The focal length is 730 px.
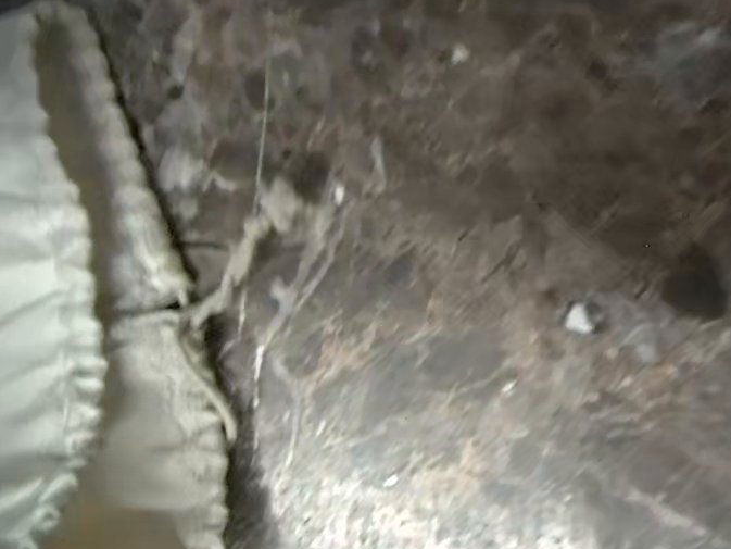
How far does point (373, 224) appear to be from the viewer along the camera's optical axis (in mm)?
188

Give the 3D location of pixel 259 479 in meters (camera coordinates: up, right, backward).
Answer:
(-0.049, -0.025, -0.204)

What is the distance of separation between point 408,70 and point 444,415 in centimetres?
8.2

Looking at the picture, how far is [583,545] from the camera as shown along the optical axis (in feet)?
0.60

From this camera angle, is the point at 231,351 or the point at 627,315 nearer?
the point at 627,315

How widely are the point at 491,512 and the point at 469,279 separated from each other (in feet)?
0.18

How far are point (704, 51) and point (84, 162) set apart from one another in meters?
0.16

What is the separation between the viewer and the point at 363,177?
0.19 metres

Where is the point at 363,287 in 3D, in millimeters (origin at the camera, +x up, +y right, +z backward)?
(-3, 1, -190)

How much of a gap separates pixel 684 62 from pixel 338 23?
0.284 feet

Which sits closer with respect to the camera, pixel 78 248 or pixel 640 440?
pixel 640 440

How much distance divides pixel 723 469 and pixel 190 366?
5.40 inches

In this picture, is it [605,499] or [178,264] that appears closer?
[605,499]

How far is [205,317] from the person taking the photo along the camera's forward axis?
0.20 meters

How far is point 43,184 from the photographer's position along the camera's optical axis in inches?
7.91

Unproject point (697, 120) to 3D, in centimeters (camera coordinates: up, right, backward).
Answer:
(3.5, 8.0, -16.2)

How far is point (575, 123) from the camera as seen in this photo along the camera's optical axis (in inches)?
6.71

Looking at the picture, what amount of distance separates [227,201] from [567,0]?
9.8 cm

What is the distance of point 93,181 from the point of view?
20.2 cm

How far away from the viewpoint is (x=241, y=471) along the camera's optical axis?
20.5cm

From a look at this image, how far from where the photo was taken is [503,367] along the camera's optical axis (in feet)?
0.60
